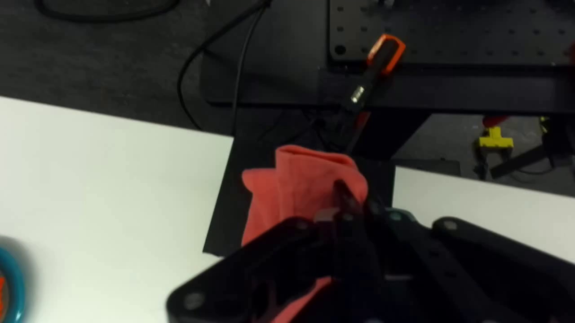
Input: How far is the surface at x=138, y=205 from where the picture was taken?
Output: About 29.8 centimeters from the camera.
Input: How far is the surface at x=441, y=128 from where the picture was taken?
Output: About 115.4 centimeters from the camera.
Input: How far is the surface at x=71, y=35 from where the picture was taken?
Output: About 133.4 centimeters from the camera.
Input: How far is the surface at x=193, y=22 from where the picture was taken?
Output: About 133.2 centimeters from the camera.
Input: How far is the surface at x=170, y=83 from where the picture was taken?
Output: About 125.6 centimeters from the camera.
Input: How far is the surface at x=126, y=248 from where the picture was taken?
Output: About 28.8 centimeters from the camera.
